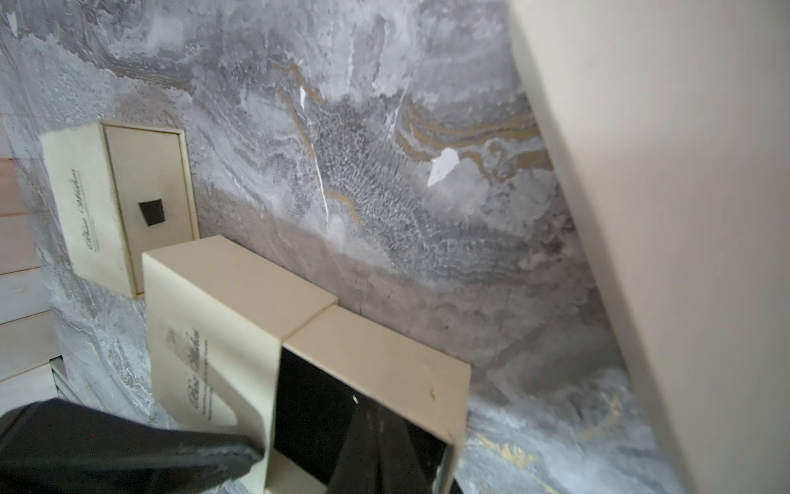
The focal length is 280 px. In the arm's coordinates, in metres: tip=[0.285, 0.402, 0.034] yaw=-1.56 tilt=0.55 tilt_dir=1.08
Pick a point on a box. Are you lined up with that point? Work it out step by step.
Box: pixel (116, 167)
Going straight down, the gripper lands at: (404, 368)
Error right in the picture ≈ -0.130 m
Error up in the picture ≈ 0.074 m
Picture right, in the arm's axes = (cos(yaw), sin(yaw)) = (cos(-1.56), sin(-1.56)) = (0.011, -1.000)
Picture up, in the arm's axes = (-sin(yaw), cos(yaw)) = (1.000, 0.011)
Move = error right · picture right + error up · picture up = -0.130 · (0.011, -1.000) + 0.074 · (1.000, 0.011) = (0.073, 0.131) m
Goal = tip + move = (0.285, 0.402) + (0.073, 0.131) = (0.358, 0.533) m
Distance to move = √(0.073² + 0.131²) = 0.150 m
Lined up (within 0.02 m)? 0.150 ≥ 0.02, so no
